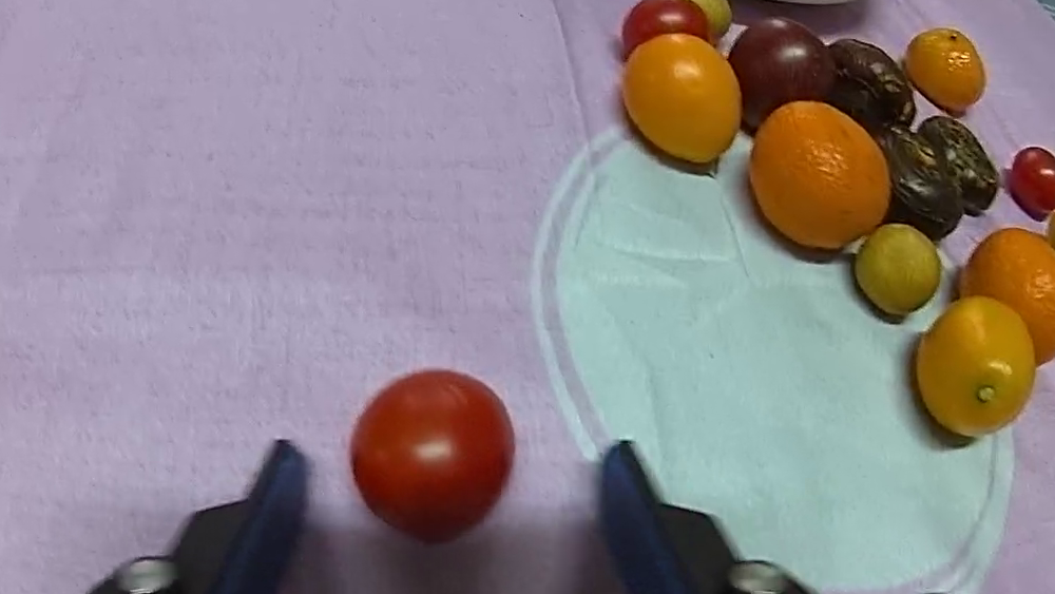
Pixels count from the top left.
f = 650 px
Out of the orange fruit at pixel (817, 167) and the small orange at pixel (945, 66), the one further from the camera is the small orange.
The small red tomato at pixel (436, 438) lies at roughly 10.4 centimeters from the camera.
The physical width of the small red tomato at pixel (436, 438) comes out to 2.7 centimeters.
